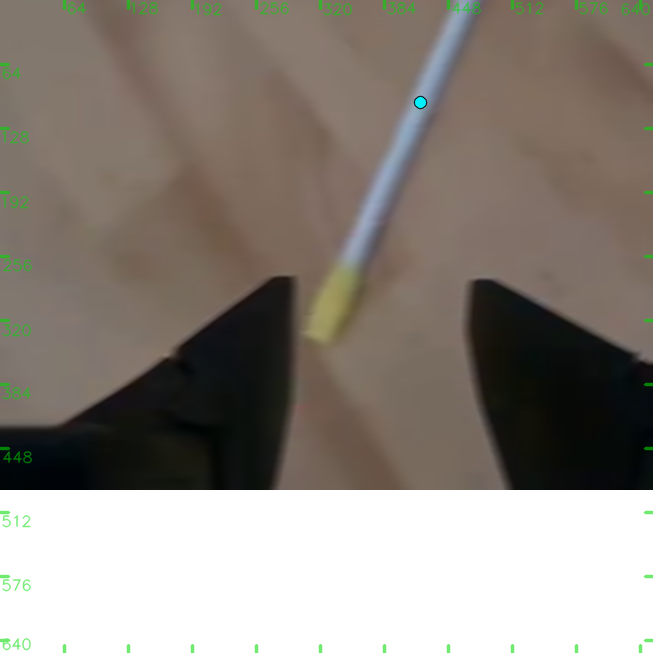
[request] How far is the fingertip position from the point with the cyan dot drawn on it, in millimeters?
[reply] 126 mm.
